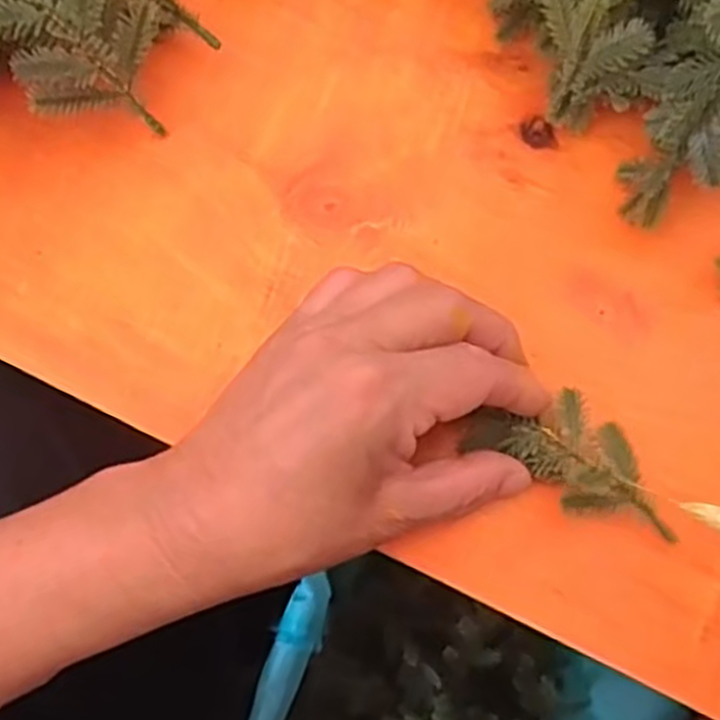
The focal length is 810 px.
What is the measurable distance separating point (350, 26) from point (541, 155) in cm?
10.2

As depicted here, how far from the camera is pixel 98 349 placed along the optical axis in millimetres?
318

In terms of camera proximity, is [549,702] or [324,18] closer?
[324,18]

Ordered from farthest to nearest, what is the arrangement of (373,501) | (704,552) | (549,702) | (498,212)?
(549,702), (498,212), (704,552), (373,501)

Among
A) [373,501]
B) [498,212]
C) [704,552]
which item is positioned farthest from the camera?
[498,212]

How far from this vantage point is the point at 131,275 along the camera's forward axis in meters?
0.326

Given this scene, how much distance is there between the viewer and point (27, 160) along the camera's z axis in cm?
33.8

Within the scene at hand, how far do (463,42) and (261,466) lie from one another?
21.3 centimetres

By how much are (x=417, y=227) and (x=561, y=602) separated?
6.04 inches

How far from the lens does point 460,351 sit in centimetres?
26.1

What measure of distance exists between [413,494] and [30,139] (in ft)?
0.727

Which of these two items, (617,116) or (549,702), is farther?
(549,702)

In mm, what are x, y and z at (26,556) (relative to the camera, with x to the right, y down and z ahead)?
(-103, 60, 248)

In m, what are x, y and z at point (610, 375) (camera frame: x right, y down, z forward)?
(0.097, 0.006, 0.313)

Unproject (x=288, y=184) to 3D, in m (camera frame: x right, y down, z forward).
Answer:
(-0.030, -0.073, 0.334)

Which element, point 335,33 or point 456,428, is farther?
point 335,33

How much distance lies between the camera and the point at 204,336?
316 millimetres

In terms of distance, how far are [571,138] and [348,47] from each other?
0.341ft

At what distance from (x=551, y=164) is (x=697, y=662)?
197 mm

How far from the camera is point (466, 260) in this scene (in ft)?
1.063

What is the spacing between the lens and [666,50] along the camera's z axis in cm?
30.3

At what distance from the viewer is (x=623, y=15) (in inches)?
11.36

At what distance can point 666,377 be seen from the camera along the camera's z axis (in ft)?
1.027
